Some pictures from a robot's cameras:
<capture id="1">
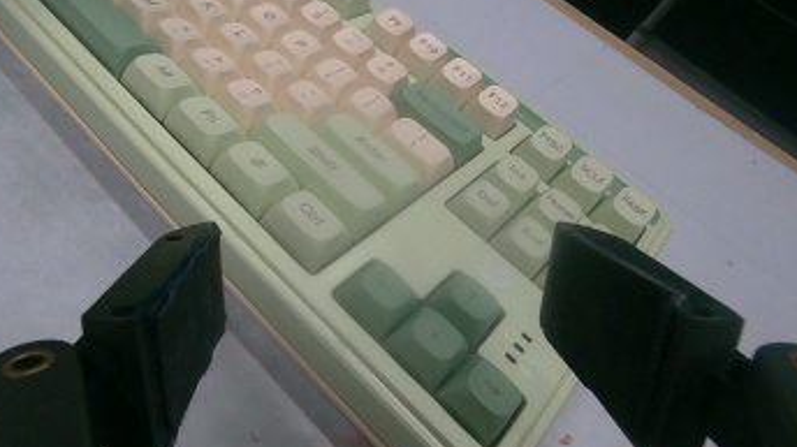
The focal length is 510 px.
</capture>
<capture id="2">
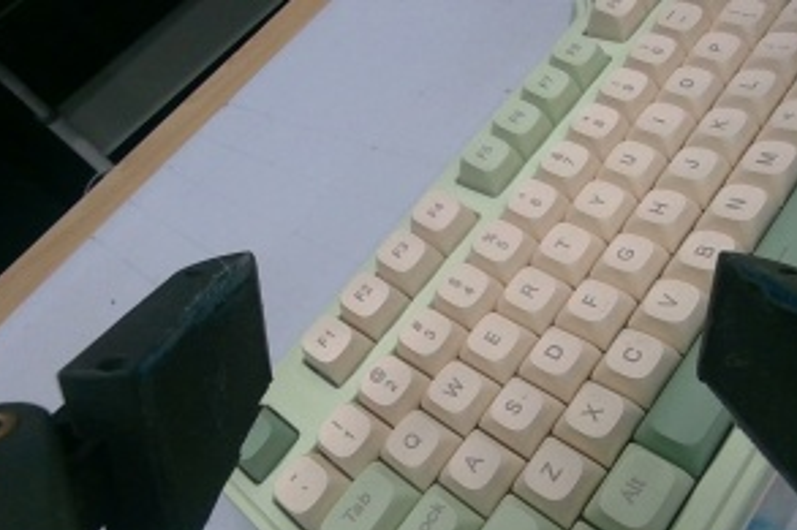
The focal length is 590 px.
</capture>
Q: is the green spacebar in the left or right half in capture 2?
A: right
